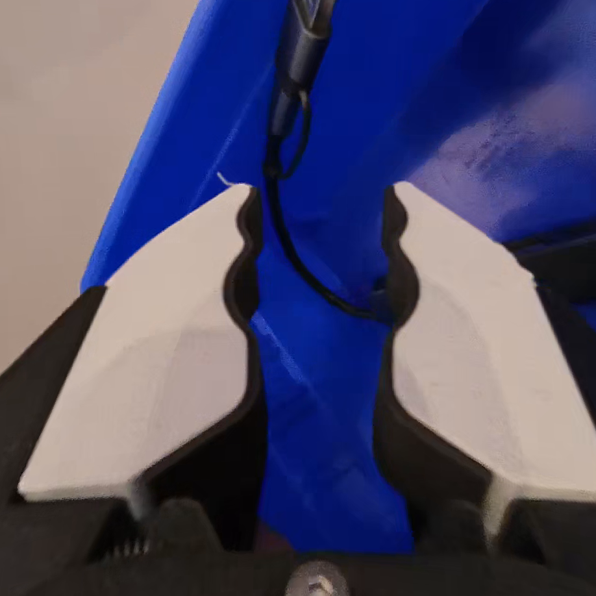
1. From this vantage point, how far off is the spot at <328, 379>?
20.7 centimeters.
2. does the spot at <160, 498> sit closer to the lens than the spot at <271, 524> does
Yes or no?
Yes.
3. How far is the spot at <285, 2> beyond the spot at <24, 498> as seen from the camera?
5.6 centimeters.
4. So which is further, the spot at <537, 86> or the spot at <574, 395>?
The spot at <537, 86>.
